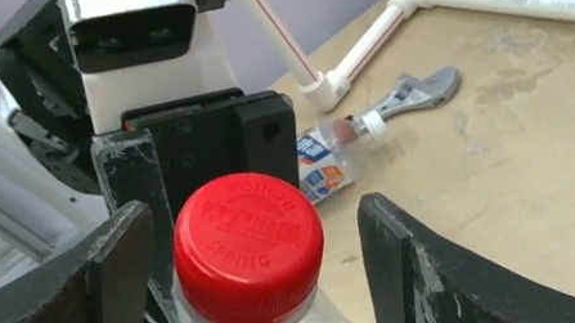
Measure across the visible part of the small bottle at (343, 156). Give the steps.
Real span ≈ 7.8 cm
Opposite edges: (323, 123), (356, 178)
Span in the image = √((356 - 323)² + (178 - 123)²) = 64 px
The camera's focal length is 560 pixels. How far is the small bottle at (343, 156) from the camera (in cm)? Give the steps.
Depth = focal length · real span / span in the image = 560 · 7.8 / 64 = 68.2 cm
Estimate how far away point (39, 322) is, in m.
0.08
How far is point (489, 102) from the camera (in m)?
0.65
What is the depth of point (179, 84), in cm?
20.7
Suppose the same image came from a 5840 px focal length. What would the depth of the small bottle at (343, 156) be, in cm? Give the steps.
Depth = focal length · real span / span in the image = 5840 · 7.8 / 64 = 711.8 cm
